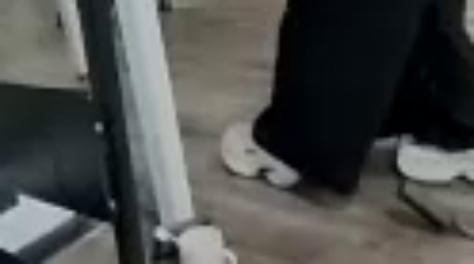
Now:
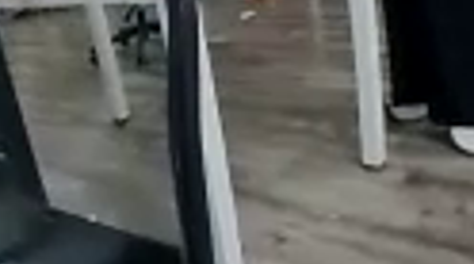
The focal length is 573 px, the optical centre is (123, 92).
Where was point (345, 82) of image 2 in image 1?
hidden
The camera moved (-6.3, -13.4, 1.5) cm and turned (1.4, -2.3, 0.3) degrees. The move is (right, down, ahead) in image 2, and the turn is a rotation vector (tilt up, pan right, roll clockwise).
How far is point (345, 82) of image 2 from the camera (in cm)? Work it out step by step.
Same point in image 1: hidden, so can't triangulate
Estimated depth ~ 229.0 cm
